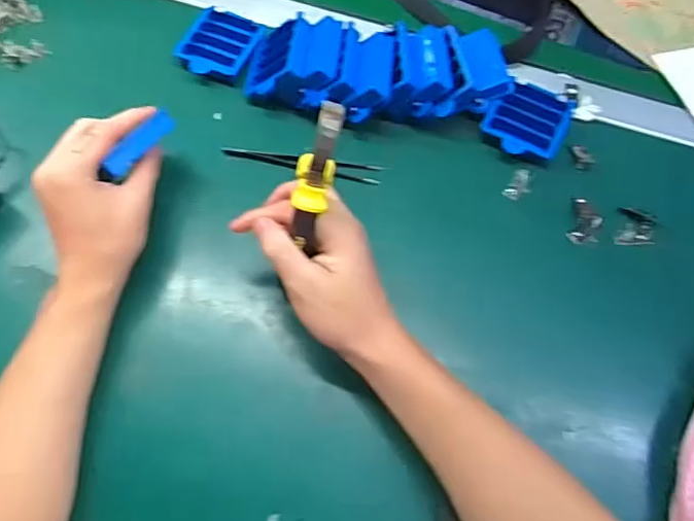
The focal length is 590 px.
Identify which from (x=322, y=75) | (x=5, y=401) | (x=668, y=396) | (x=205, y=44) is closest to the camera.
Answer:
(x=5, y=401)

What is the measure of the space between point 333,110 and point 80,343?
230mm

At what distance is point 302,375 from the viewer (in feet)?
1.372

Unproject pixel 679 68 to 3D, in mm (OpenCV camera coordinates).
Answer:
(517, -302, 899)

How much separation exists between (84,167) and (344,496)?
27.7cm

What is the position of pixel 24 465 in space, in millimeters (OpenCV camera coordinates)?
(-192, 120, 360)

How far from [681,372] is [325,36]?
376 millimetres

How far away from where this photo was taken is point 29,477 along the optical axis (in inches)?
14.19

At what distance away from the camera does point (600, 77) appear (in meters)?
0.545

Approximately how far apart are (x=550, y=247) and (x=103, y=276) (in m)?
0.348

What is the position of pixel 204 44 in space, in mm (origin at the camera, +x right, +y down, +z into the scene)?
(-134, -202, 529)

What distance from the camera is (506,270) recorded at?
0.519 m

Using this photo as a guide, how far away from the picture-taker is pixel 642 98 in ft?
1.757

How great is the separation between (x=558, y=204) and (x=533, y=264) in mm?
55

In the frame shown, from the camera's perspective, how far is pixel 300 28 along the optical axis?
50.1 cm

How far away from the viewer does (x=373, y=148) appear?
1.743 feet

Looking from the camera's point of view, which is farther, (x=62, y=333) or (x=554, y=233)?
(x=554, y=233)

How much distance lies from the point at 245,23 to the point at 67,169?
24.2 centimetres

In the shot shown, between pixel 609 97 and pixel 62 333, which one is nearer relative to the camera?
pixel 62 333

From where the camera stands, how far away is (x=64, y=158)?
1.279 feet

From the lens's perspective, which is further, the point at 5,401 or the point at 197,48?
the point at 197,48

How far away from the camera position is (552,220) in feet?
1.601

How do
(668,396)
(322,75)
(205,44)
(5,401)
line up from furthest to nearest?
(205,44), (322,75), (668,396), (5,401)
